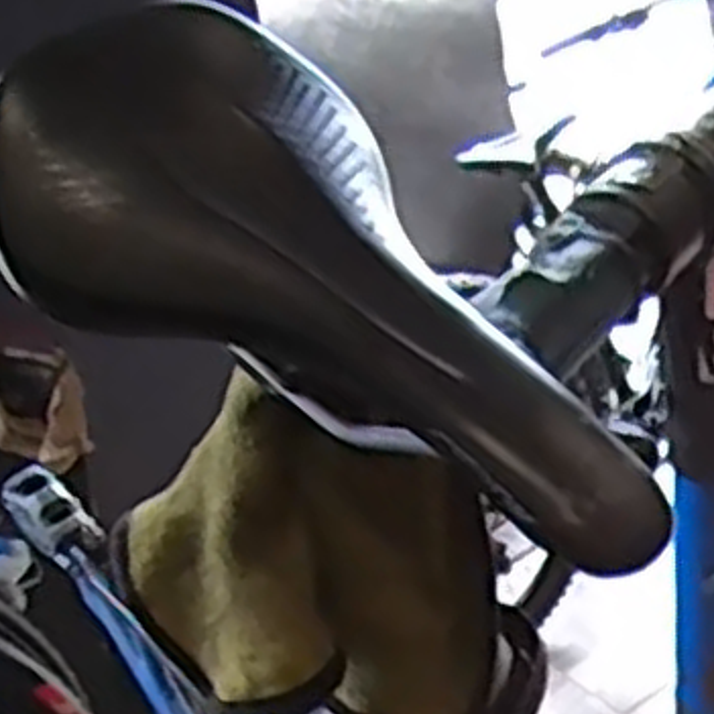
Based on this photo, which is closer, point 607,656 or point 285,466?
point 285,466

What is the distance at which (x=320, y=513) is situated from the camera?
451 millimetres

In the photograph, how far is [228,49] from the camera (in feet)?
1.695

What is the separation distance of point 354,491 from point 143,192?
118 mm

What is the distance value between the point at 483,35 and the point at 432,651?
7.327 feet

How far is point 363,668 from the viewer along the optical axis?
1.513 feet

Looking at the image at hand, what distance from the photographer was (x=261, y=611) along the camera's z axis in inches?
17.41

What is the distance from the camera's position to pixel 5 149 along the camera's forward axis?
438 mm

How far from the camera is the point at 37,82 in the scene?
18.56 inches

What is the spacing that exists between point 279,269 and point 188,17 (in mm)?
126

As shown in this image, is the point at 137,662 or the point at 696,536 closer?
the point at 696,536

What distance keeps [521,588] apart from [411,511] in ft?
5.942

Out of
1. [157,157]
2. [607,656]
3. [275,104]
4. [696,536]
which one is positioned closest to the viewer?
[157,157]

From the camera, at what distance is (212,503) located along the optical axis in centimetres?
46.0

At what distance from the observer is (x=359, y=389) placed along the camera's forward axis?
435 millimetres

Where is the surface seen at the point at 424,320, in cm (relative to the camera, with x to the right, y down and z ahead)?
(2.1, -1.1, 41.4)

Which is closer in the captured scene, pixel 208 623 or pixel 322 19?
pixel 208 623

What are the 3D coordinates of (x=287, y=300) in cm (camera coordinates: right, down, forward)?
(-2.2, -1.8, 43.1)

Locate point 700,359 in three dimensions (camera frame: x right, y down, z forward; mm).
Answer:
(176, 1, 676)

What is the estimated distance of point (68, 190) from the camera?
1.456 ft

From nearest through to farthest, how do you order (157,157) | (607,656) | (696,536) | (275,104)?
(157,157) < (275,104) < (696,536) < (607,656)

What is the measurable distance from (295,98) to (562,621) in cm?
202.0

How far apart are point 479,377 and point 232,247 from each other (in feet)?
0.288
